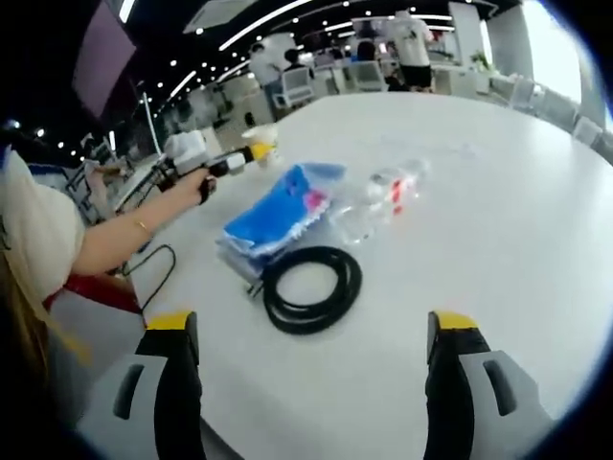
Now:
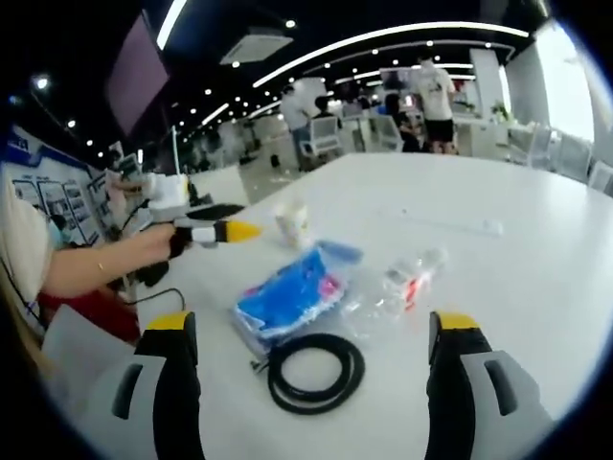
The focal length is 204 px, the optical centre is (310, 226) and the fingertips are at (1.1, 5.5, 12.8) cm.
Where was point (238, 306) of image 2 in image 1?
[226, 230]
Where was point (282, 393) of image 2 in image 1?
[279, 312]
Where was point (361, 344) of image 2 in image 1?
[353, 250]
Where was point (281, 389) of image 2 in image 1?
[278, 308]
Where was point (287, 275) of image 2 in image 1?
[272, 193]
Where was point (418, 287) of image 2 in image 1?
[402, 189]
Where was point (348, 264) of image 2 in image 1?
[331, 180]
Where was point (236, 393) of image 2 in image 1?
[233, 324]
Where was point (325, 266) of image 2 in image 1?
[308, 182]
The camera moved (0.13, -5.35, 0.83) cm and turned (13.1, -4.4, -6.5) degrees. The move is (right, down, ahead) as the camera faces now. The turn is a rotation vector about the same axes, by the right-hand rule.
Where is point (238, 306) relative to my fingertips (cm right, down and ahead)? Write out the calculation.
Same point in image 1: (226, 230)
Lens distortion: too large to triangulate
Depth ≈ 23.6 cm
Right of the camera ≈ -9.2 cm
Down from the camera ≈ 10.3 cm
From the fingertips = (right, down, depth) - fingertips = (-9.2, 10.3, 23.6) - (1.1, 5.5, 12.8) = (-10.3, 4.8, 10.8) cm
If I closed now, would that point be between the fingertips? no
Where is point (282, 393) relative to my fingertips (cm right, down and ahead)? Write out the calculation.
Same point in image 1: (279, 312)
Lens distortion: too large to triangulate
Depth ≈ 16.6 cm
Right of the camera ≈ -3.1 cm
Down from the camera ≈ 18.4 cm
From the fingertips = (right, down, depth) - fingertips = (-3.1, 18.4, 16.6) - (1.1, 5.5, 12.8) = (-4.2, 12.9, 3.8) cm
If I closed now, would that point be between the fingertips? no
